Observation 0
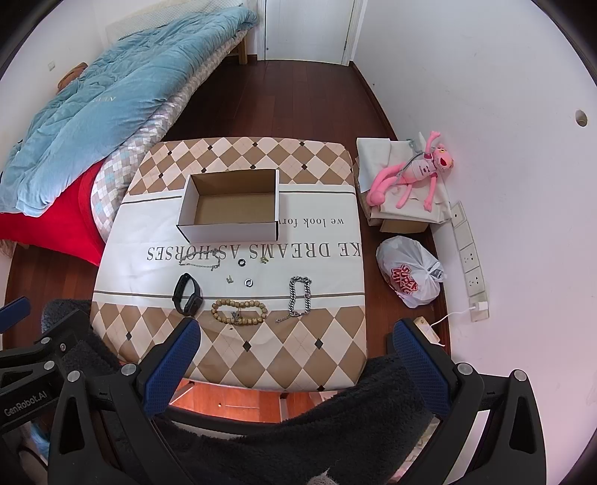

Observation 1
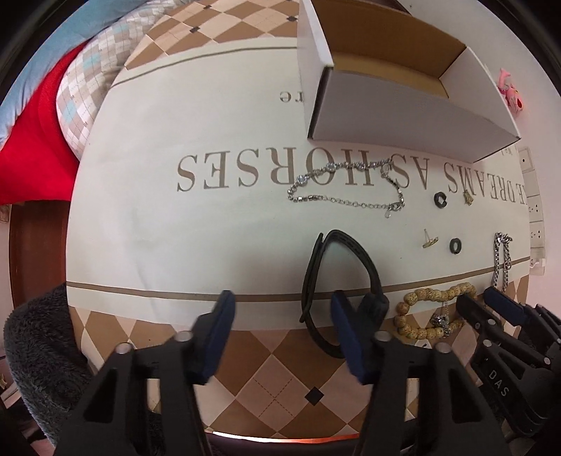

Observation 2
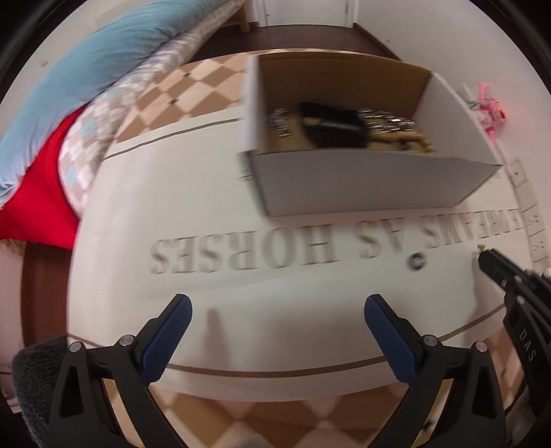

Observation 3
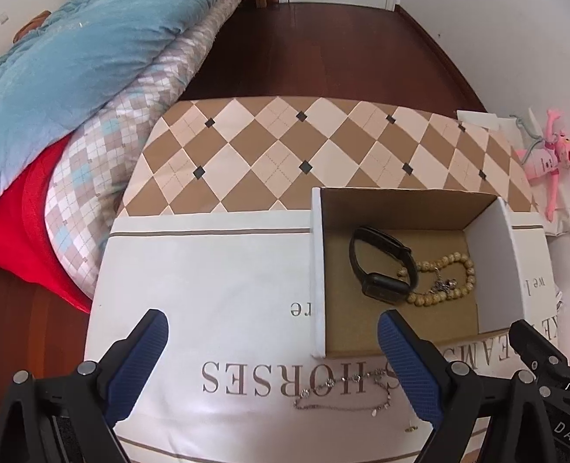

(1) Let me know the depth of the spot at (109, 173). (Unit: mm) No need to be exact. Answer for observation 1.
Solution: ~140 millimeters
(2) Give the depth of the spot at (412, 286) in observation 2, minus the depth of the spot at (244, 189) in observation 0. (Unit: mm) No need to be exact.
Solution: -334 millimeters
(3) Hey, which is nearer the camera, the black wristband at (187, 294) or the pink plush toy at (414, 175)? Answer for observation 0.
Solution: The black wristband
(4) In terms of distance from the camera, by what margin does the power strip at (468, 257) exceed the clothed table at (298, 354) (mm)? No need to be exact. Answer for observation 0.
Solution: ~302 millimeters
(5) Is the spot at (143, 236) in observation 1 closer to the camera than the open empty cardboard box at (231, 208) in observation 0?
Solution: Yes
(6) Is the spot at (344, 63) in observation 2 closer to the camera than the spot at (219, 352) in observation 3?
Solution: Yes
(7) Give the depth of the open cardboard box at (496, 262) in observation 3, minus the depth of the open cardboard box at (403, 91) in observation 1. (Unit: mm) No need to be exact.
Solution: 110 millimeters
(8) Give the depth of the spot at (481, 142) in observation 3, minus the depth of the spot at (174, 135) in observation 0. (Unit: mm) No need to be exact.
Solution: -858 millimeters
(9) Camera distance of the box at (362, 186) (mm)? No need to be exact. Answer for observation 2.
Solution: ~116 millimeters
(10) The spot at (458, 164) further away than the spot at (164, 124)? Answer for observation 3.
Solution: No
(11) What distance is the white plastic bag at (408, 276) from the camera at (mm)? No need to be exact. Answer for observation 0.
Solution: ~710 millimeters
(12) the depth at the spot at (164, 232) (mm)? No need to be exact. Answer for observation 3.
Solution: ~262 millimeters
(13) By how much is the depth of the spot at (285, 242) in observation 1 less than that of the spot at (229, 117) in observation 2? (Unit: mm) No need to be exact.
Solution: 58 millimeters
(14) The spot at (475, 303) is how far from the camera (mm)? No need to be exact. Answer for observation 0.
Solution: ~563 millimeters
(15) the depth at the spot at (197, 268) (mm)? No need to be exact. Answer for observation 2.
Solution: ~146 millimeters
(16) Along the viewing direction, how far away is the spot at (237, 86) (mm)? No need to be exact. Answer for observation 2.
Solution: ~217 millimeters
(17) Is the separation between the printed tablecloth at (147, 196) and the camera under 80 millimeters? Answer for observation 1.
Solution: No
